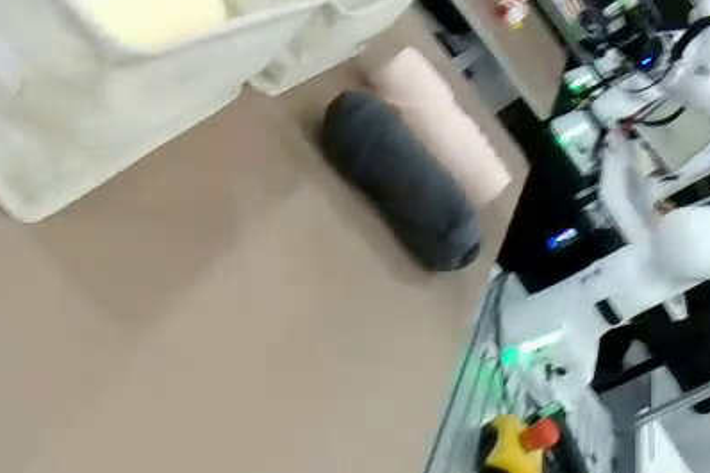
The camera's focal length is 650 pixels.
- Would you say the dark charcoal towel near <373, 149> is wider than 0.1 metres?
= No
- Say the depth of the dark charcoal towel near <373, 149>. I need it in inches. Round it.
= 24
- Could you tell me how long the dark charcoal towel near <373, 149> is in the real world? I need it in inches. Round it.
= 8
